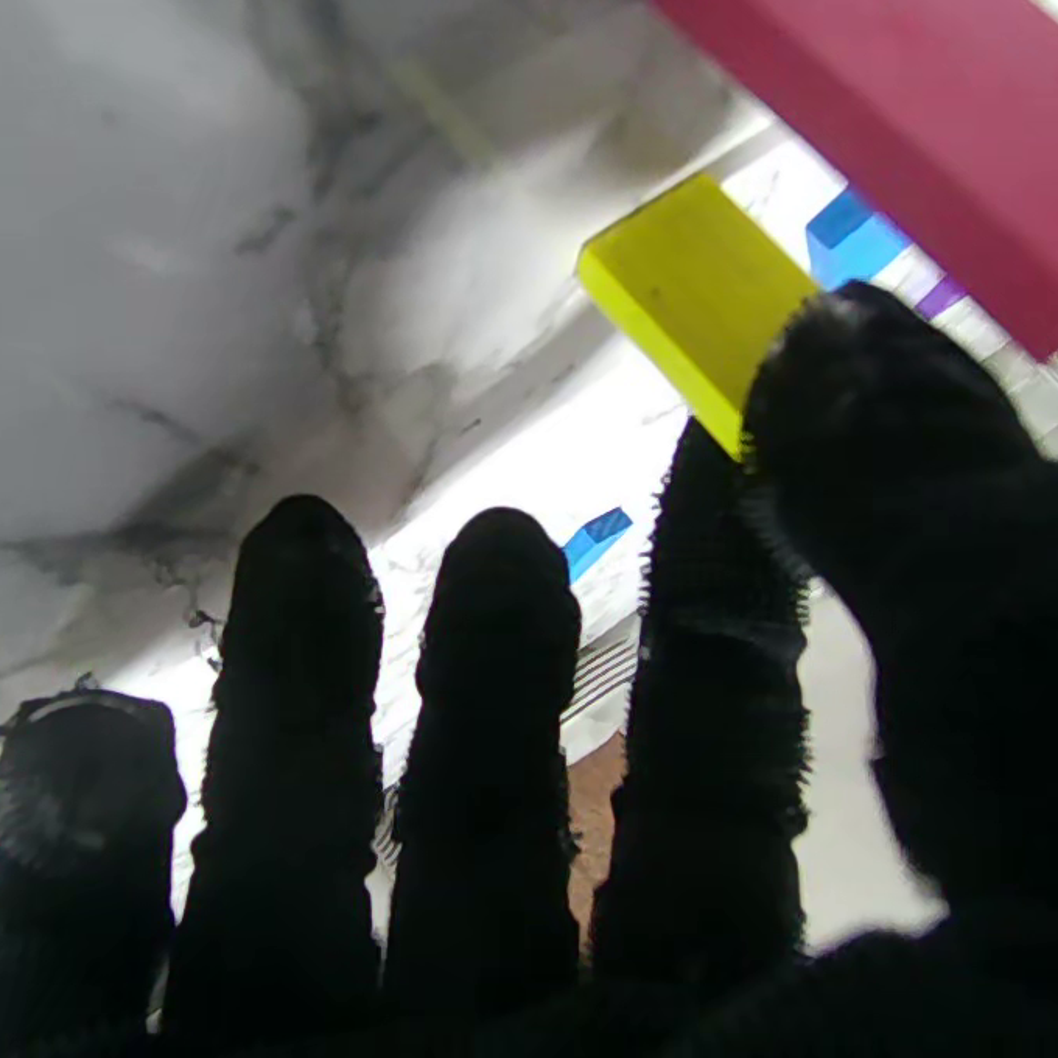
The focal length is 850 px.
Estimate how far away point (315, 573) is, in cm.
10.2
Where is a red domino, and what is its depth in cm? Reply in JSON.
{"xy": [996, 137], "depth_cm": 5.9}
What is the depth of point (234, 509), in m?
0.10
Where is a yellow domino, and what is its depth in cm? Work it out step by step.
Location: (693, 282)
Endpoints: (650, 358), (778, 247)
Size in the image = sqrt((778 - 650)^2 + (358 - 247)^2) = 169 px
Real size: about 2.0 cm
Depth = focal length * real size / size in the image = 850 * 2.0 / 169 = 10.1 cm
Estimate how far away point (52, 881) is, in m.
0.10
